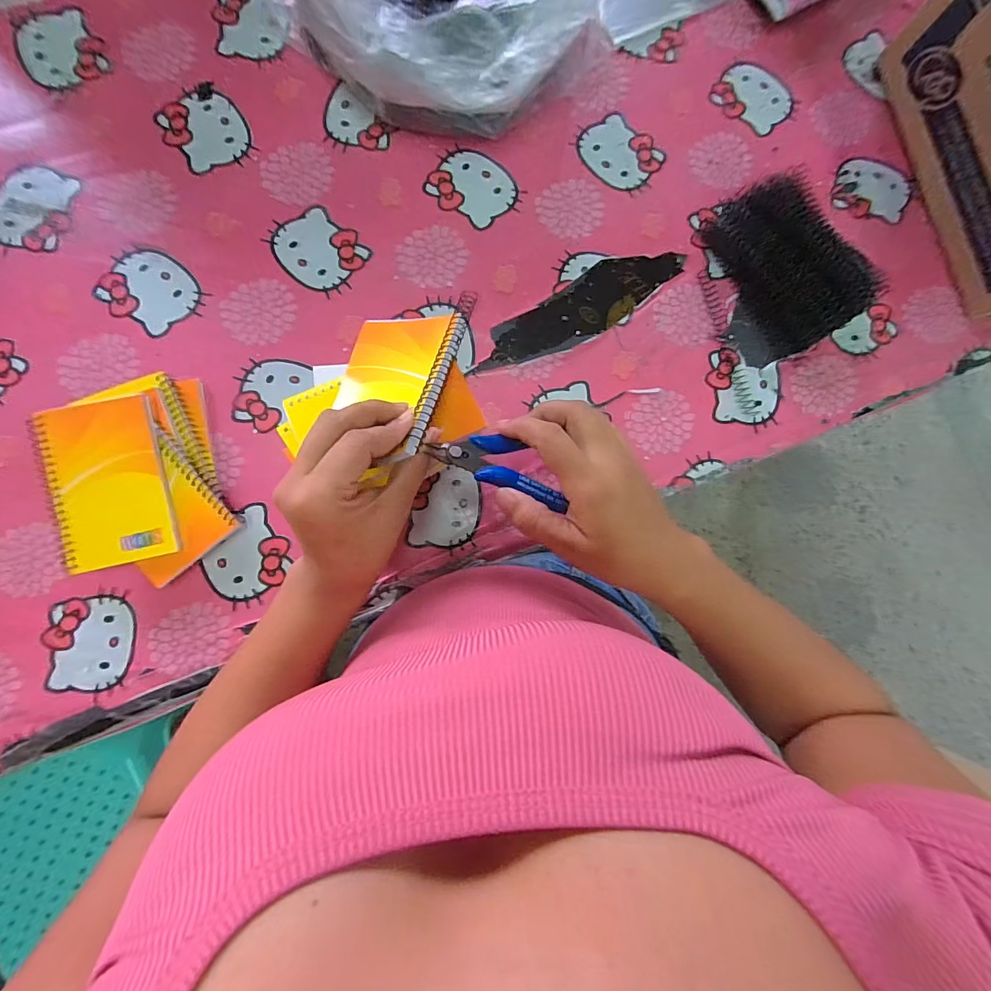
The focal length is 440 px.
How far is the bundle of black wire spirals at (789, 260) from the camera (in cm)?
43.5
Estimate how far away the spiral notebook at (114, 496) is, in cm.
34.8
